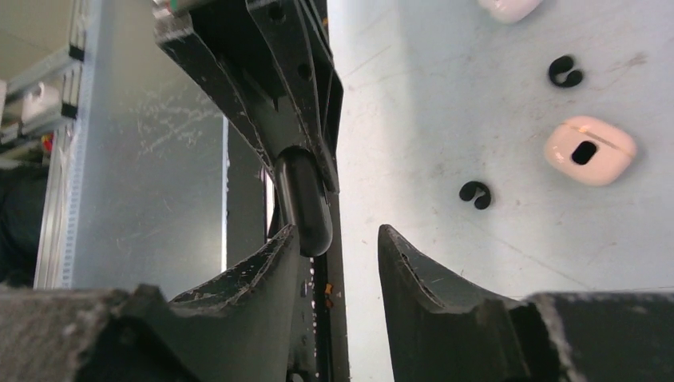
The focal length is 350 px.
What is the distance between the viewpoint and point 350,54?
15.29 inches

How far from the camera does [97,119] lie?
2.016 feet

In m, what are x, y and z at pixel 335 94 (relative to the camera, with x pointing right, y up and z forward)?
(-0.001, 0.066, 0.234)

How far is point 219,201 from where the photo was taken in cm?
43.7

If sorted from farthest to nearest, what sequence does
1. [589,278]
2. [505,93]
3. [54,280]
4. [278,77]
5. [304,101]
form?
1. [54,280]
2. [505,93]
3. [589,278]
4. [278,77]
5. [304,101]

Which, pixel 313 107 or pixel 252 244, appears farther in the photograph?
pixel 252 244

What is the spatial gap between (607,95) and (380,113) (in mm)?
191

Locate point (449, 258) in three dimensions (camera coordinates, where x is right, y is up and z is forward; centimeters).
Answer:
(9.9, -6.0, 30.3)

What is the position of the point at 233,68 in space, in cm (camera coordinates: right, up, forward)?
(-5.7, 6.8, 18.9)

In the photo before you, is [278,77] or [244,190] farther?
[244,190]

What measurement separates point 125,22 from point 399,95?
571mm

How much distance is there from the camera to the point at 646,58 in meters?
0.26

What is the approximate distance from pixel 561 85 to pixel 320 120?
0.22 meters

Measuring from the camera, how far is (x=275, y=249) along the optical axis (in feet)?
0.37

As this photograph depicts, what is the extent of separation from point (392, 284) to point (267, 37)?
126 mm

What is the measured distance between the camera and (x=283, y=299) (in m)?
0.11

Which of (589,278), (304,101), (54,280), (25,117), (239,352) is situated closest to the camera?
(239,352)

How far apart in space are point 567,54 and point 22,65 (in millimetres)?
1044

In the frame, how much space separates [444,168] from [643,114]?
0.15 meters

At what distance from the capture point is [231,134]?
17.63 inches

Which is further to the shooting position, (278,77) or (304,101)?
(278,77)

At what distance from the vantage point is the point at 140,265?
488 millimetres

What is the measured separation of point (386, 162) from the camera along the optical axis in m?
0.35
